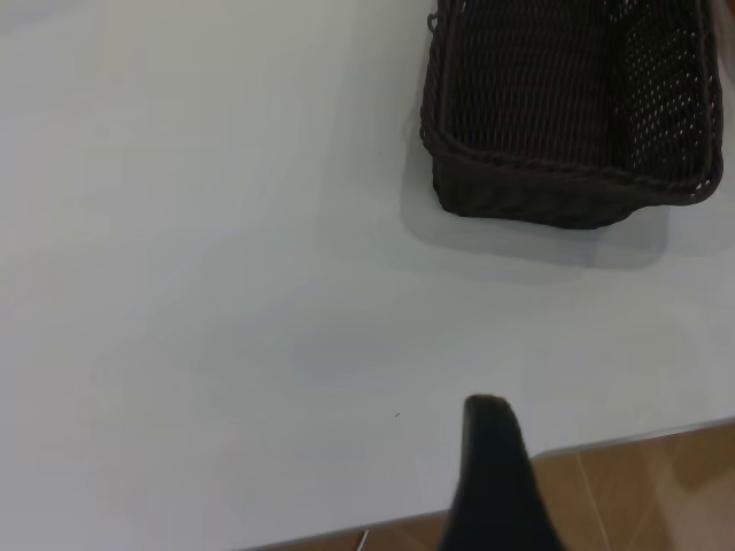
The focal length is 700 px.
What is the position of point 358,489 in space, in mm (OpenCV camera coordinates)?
(-11, 137, 470)

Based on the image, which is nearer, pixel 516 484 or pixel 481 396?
pixel 516 484

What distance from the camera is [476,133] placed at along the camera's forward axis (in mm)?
566

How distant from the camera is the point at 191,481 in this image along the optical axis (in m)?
0.47

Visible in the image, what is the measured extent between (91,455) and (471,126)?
0.37m

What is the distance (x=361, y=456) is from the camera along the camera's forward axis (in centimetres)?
48.0

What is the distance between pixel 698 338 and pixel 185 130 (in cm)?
43.8

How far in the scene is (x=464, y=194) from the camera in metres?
0.51

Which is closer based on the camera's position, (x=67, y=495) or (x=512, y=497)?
(x=512, y=497)

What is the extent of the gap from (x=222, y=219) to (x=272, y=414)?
0.545 ft

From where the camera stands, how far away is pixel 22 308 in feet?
1.73

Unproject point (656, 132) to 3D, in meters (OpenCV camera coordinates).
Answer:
(0.199, -0.108, 0.504)

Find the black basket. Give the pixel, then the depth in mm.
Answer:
(570, 109), 579 mm

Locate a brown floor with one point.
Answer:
[643,495]

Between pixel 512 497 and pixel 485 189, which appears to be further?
pixel 485 189

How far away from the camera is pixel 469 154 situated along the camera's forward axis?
43.7cm

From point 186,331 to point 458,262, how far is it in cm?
21.1

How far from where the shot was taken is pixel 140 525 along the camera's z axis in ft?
1.51

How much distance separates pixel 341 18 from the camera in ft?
2.13
